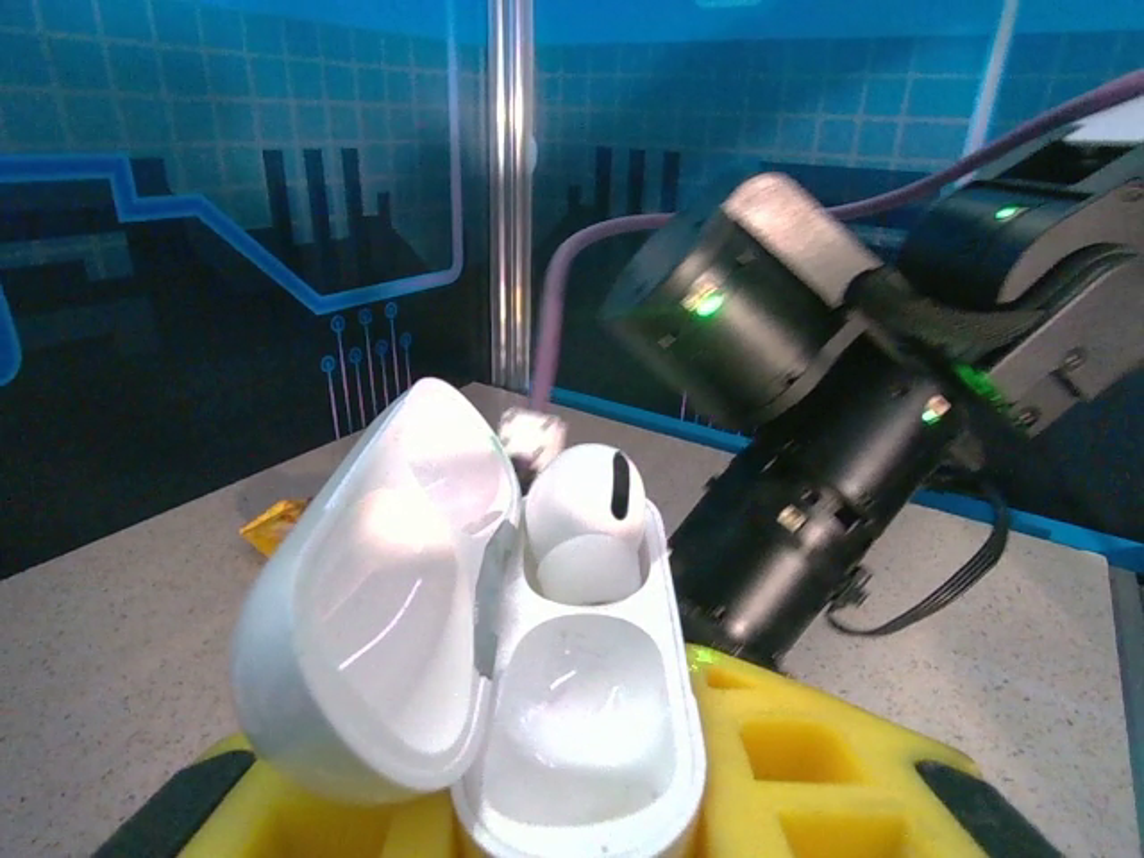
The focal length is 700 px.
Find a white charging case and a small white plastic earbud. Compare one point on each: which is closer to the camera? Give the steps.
White charging case: pixel (403, 665), depth ≈ 5.7 cm
Small white plastic earbud: pixel (590, 492), depth ≈ 8.2 cm
Compare the depths: 5.7 < 8.2
Closer: white charging case
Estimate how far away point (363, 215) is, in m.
0.719
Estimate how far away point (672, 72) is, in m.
0.727
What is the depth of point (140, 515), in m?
0.596
